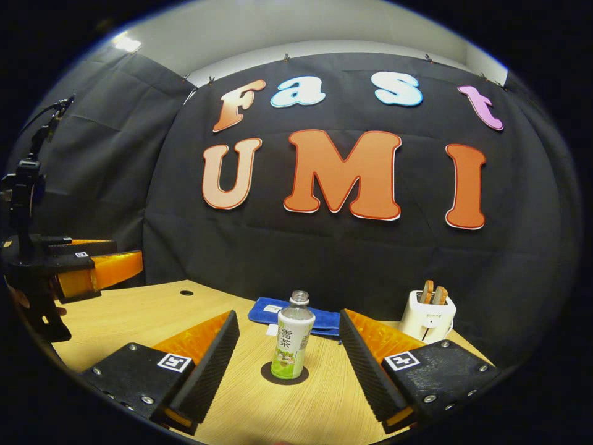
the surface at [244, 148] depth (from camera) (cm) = 70.0
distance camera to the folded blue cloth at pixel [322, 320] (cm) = 48.4
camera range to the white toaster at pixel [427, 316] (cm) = 30.6
